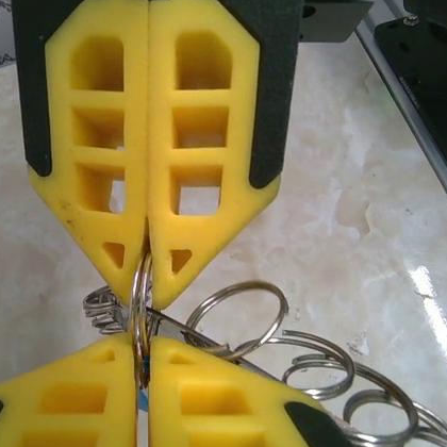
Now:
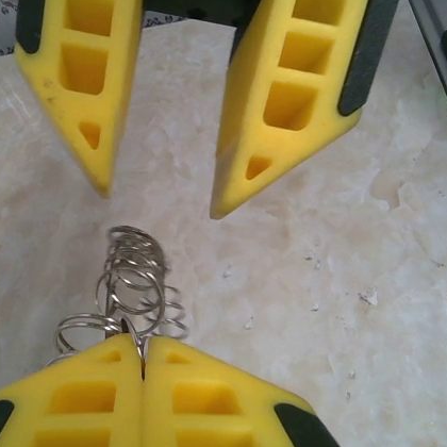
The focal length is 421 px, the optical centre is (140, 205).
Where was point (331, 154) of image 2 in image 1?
[288, 179]
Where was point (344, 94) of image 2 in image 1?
moved
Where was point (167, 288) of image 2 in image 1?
hidden
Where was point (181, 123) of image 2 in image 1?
hidden
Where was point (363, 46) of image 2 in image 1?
moved
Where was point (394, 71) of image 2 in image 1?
[334, 75]
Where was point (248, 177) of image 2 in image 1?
moved
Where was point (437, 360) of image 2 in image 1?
[445, 413]
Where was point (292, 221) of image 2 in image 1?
[260, 265]
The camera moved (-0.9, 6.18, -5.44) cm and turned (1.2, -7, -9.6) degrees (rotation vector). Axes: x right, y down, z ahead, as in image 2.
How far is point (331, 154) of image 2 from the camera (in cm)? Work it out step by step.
Match in image 1: (288, 179)
Lens distortion: small
With the camera's turn undone = (288, 179) rotated by (-1.2, 7, 9.6) degrees = (350, 217)
Shift in y = 217 - 154 = 63 px
Pixels from centre = 217 - 205 = 12 px
Depth = (focal length * move down - pixels from centre * move ahead) / shift = (421 * 6.18 - 12 * (-5.44)) / 63 = (2601.78 - (-65.28)) / 63 = 2667.06 / 63 = 42.3 cm
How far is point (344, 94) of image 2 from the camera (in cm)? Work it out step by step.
Match in image 1: it moved, so can't triangulate
Depth by eye ≈ 9.3 cm
